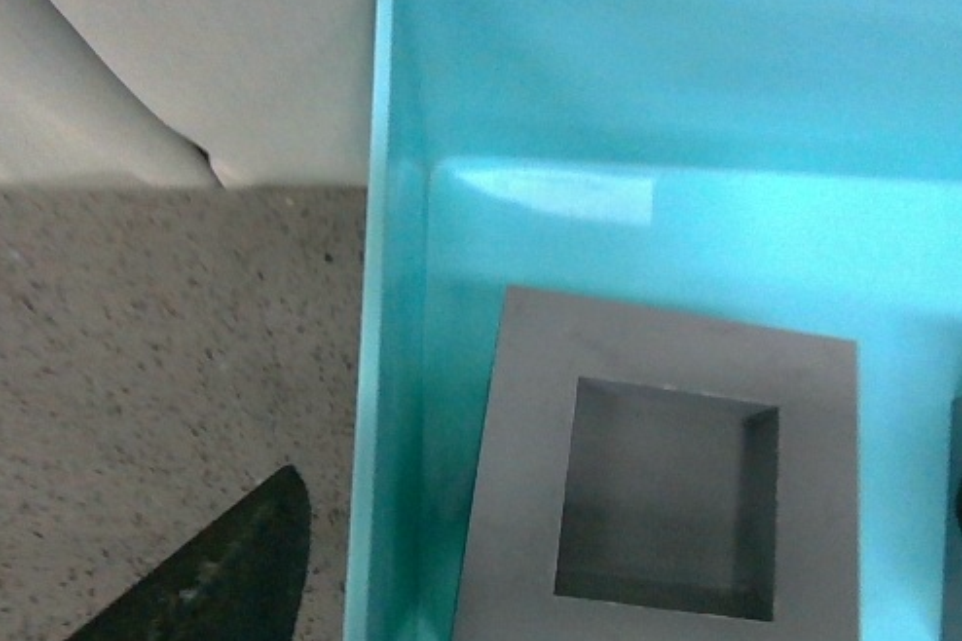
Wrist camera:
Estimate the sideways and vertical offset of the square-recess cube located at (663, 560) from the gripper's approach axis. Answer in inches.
The gripper should go 0.6 in to the right and 2.5 in down.
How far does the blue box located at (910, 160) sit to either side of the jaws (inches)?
Around 4.9 in to the right.
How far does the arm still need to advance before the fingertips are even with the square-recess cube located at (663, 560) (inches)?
2.0 in ahead.
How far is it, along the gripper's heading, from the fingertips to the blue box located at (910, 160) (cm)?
Roughly 20.9 cm ahead of the tips.
